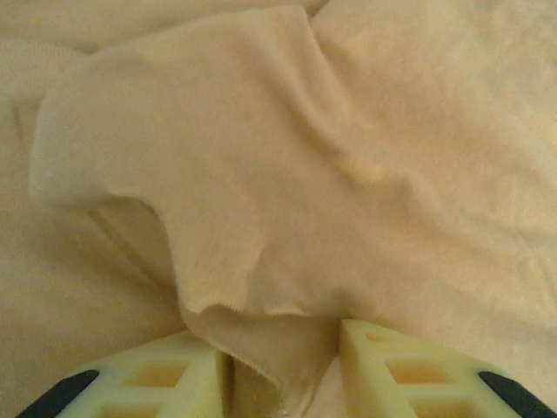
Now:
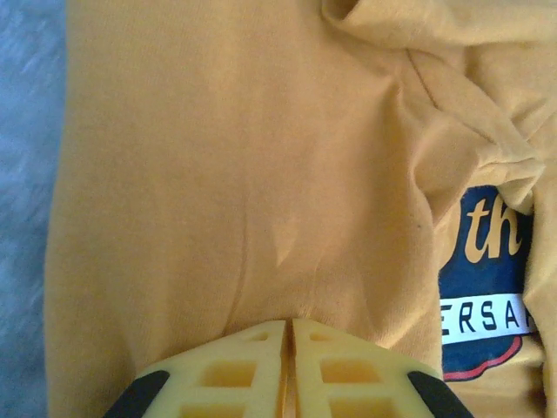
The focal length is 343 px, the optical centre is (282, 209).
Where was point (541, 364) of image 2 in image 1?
out of view
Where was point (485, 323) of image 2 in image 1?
out of view
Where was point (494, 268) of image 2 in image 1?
out of view
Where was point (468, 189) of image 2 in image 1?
out of view
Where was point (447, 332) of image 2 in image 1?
out of view
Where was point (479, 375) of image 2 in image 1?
out of view
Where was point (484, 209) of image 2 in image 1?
out of view
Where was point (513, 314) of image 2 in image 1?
out of view
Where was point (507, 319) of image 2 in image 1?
out of view
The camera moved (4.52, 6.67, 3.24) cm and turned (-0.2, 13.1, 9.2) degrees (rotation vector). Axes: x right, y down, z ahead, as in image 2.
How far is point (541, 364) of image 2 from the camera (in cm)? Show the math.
Match in image 1: out of view, so can't triangulate
Estimated depth ≈ 14.9 cm
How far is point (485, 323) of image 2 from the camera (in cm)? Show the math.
Match in image 1: out of view, so can't triangulate
Estimated depth ≈ 13.6 cm
